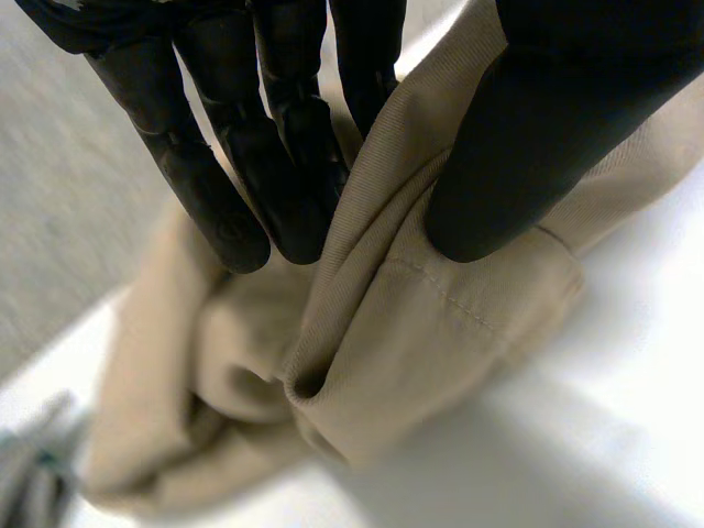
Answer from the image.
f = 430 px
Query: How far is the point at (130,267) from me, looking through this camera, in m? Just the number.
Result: 0.546
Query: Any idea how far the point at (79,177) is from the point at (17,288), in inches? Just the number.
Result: 5.7
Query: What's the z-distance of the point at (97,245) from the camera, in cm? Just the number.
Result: 52.2
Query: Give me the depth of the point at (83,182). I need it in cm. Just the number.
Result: 49.8
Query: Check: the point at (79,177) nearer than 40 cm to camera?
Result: no
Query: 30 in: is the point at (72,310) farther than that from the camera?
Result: no
